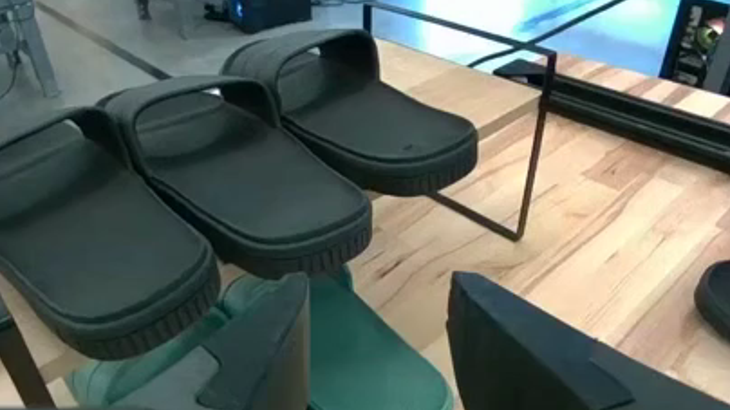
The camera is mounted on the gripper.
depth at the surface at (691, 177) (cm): 63.9
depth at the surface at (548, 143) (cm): 70.4
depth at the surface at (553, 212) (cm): 59.1
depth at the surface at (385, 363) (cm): 40.2
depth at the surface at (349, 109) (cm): 38.6
